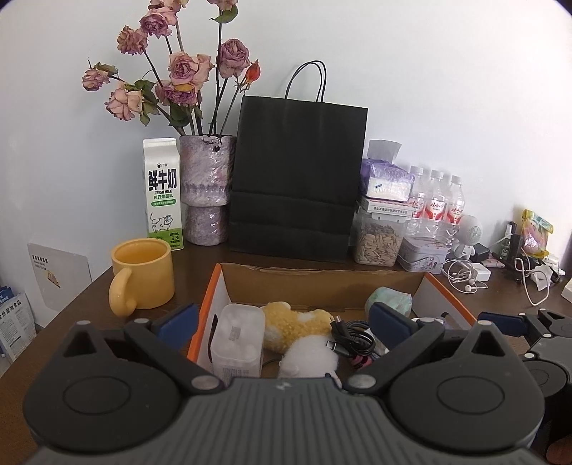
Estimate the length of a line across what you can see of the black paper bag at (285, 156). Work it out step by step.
Actual span ≈ 24.5 cm
Edge pixels: (235, 151), (360, 165)
Span in the image = √((360 − 235)² + (165 − 151)²) = 126 px
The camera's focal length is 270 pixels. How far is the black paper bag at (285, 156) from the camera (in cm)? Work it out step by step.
Depth = focal length × actual span / span in the image = 270 × 24.5 / 126 = 52.5 cm
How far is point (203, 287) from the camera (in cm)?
42.4
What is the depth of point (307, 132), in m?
0.489
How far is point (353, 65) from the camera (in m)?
0.516
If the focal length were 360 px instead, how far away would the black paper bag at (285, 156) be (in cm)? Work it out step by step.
Depth = focal length × actual span / span in the image = 360 × 24.5 / 126 = 70.0 cm
